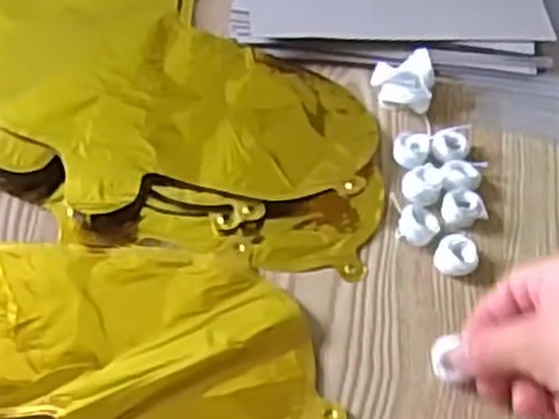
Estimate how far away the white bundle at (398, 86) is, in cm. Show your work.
Edge pixels: (420, 48), (419, 115)
Physical size ≈ 4.0 cm
Apparent size = √((420 − 419)² + (115 − 48)²) = 67 px
Focal length ≈ 820 px
Distance from the camera = focal length × physical size / apparent size = 820 × 4.0 / 67 = 49.0 cm
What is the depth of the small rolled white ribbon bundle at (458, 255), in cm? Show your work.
Edge pixels: (433, 256), (479, 256)
Physical size ≈ 2.4 cm
Apparent size = 479 − 433 = 46 px
Distance from the camera = focal length × physical size / apparent size = 820 × 2.4 / 46 = 42.8 cm
